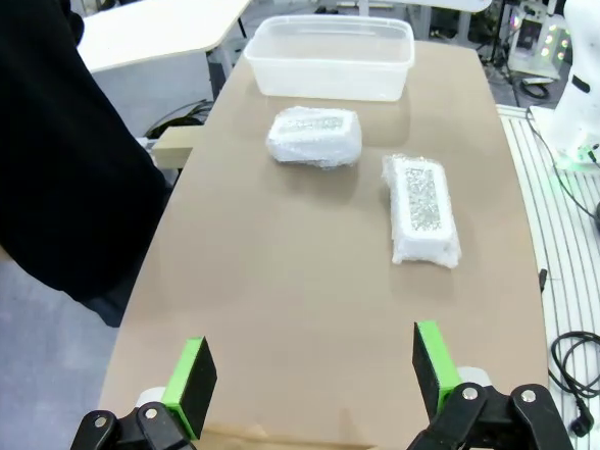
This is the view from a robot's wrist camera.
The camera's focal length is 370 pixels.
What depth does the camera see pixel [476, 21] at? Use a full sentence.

In this image, the depth of pixel [476, 21] is roughly 2115 mm.

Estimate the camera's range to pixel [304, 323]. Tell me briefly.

The photo places pixel [304, 323] at a depth of 467 mm.

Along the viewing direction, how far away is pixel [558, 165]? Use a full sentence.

Relative to the camera, pixel [558, 165] sits at a depth of 740 mm.

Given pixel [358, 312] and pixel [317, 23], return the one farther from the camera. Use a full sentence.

Out of pixel [358, 312] and pixel [317, 23], the one further from the camera is pixel [317, 23].

